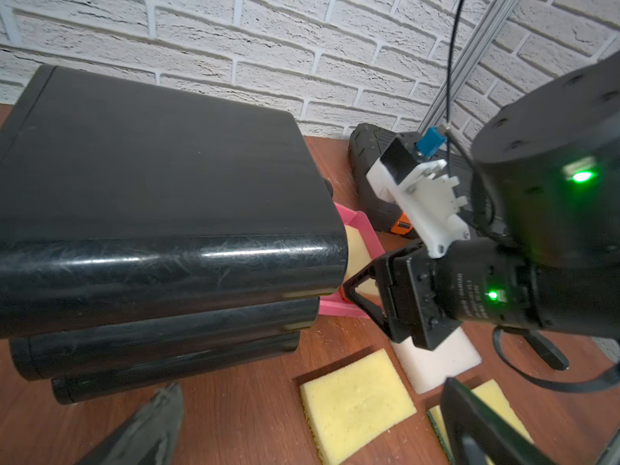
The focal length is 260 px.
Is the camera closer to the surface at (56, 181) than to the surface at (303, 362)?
yes
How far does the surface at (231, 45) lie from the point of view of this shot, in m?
Somewhere near 0.492 m.
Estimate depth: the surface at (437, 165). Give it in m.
Close to 0.209 m.
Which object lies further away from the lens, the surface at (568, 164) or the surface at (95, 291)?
the surface at (95, 291)
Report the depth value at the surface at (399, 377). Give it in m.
Somewhere near 0.302 m.
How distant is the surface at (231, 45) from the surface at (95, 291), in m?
Around 0.510 m, point to point.
